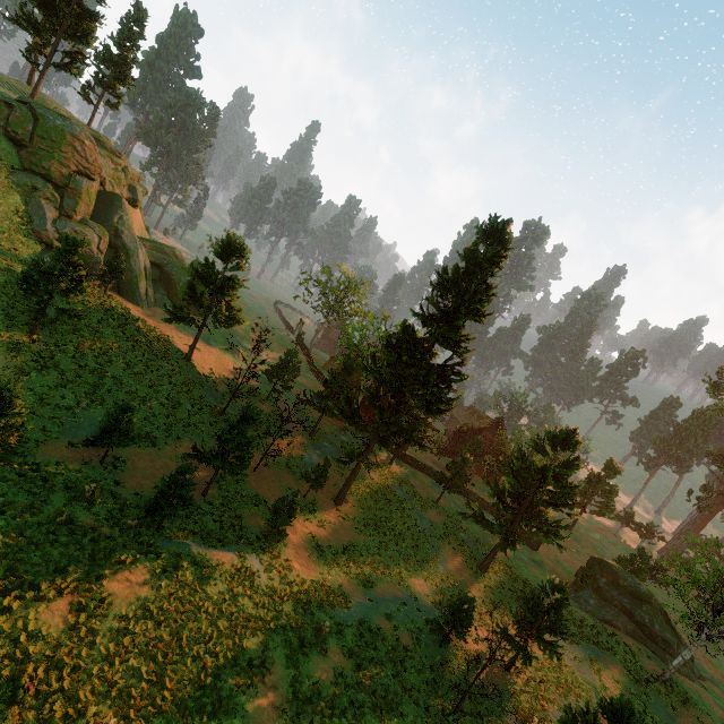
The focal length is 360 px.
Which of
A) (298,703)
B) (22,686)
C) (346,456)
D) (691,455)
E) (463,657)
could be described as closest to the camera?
(22,686)

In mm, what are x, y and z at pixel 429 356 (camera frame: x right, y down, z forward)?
(5244, -397, 28203)

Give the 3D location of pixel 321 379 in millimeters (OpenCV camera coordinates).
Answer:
(-5991, 2616, 54000)

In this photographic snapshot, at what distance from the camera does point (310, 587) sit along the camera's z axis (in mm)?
20188

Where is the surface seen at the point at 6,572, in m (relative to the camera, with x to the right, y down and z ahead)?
(-10.83, 6.42, 11.02)

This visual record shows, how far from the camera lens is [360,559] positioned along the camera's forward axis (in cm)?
2534

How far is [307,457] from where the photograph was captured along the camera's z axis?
32.4 metres

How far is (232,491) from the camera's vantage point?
23359 mm

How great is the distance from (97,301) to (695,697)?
2051 inches

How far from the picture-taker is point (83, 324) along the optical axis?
80.7ft

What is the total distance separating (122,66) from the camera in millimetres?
45406

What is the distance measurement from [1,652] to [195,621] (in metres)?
5.64

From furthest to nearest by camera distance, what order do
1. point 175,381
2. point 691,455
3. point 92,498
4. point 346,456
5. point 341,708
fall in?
point 691,455 > point 175,381 > point 346,456 > point 92,498 > point 341,708

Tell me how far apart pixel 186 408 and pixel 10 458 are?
11.6 metres

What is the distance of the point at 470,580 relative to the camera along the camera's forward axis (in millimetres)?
28438

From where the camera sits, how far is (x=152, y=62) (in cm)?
7319

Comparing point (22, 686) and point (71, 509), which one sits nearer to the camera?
point (22, 686)

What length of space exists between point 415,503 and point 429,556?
596cm

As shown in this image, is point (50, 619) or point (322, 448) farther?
point (322, 448)

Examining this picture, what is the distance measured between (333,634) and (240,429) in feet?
37.4

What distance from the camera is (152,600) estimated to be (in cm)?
1312

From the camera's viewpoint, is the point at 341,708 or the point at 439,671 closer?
the point at 341,708

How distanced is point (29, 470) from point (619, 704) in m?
25.0
